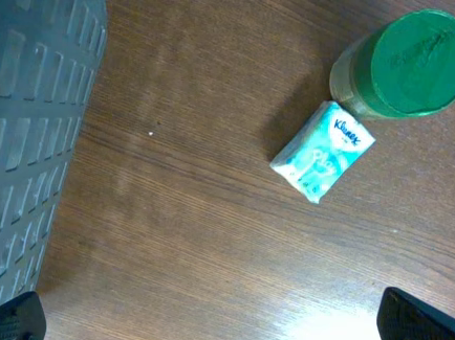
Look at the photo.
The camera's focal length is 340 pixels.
With the gripper as reference, the green-lidded jar @ (x=407, y=64) sits to the right.
The along-axis distance from the fingertips to the green-lidded jar @ (x=407, y=64) works out to 158 mm.
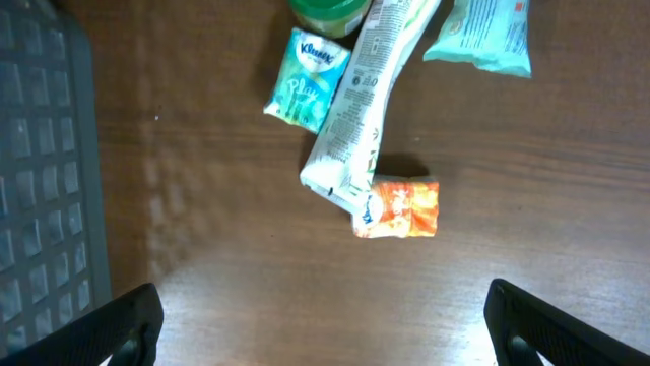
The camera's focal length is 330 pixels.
With the gripper as reference, the white tube sits to the right.
The along-axis distance from the fingertips to the Kleenex pack works out to 207 mm.
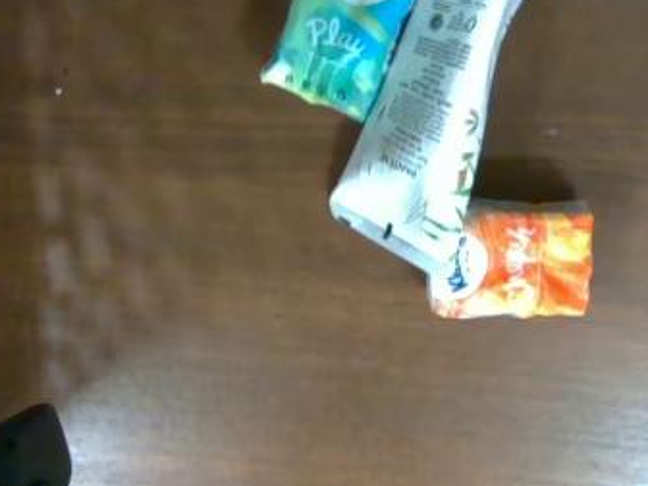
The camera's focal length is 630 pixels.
With the gripper as reference, the orange packet sits to the right.
The along-axis distance from the fingertips to the white tube works out to 190 mm.
